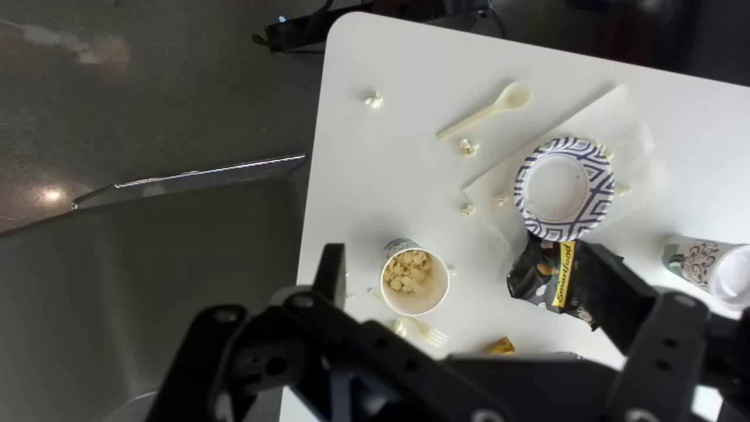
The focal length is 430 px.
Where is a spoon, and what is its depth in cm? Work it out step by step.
Position in the image: (486, 111)
Edge pixels: (436, 134), (527, 89)
Size in pixels = √((527 - 436)² + (134 - 89)²) = 102 px
Real size ≈ 14.6 cm
Depth = focal length · real size / size in pixels = 430 · 14.6 / 102 = 61.5 cm
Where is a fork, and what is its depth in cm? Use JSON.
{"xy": [426, 331], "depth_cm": 67.1}
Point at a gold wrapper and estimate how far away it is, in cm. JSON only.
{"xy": [501, 346], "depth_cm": 68.2}
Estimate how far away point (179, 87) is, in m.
1.275
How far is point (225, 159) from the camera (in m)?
1.332
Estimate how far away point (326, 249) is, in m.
0.149
